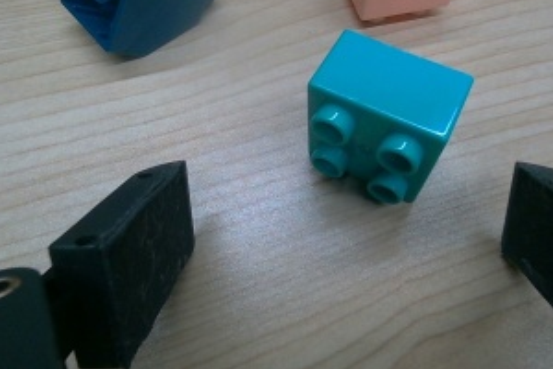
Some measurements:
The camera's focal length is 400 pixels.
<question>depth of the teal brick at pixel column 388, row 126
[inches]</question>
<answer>~3.3 inches.</answer>
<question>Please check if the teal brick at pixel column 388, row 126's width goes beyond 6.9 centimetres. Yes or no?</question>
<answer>No.</answer>
